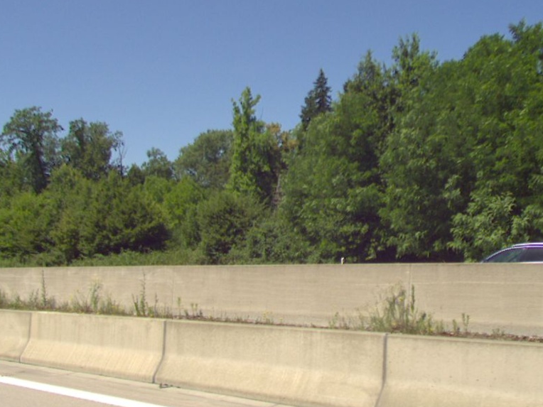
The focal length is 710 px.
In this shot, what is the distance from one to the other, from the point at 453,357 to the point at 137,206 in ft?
157

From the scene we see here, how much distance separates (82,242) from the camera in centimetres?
5373

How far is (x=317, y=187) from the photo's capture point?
3702 centimetres

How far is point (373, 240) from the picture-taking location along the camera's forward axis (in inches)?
1442

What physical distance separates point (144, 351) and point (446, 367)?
15.1 feet

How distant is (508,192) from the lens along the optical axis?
32.9 m

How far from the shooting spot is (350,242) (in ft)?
116

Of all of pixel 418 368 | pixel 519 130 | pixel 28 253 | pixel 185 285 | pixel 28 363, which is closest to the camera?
pixel 418 368

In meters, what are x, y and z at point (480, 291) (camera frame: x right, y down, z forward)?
(2.66, 1.10, 8.98)

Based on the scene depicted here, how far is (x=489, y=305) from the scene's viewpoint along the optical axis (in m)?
8.85

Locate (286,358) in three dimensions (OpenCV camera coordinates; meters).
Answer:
(0.17, 1.74, 8.04)

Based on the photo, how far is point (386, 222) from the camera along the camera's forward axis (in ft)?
113

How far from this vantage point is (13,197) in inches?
2808

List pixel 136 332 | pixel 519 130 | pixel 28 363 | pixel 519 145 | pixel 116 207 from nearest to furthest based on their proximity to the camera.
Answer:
pixel 136 332, pixel 28 363, pixel 519 130, pixel 519 145, pixel 116 207

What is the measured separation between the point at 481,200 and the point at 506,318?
93.5ft

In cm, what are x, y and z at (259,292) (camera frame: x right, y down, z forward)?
(-20, 141, 1149)

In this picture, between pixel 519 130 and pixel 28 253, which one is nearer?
pixel 519 130

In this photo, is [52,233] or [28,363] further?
[52,233]

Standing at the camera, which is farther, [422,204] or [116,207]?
[116,207]

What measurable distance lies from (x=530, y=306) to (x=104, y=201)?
48426mm

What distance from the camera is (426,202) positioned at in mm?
32323

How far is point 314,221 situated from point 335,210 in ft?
17.1

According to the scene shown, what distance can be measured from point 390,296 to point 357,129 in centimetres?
2688
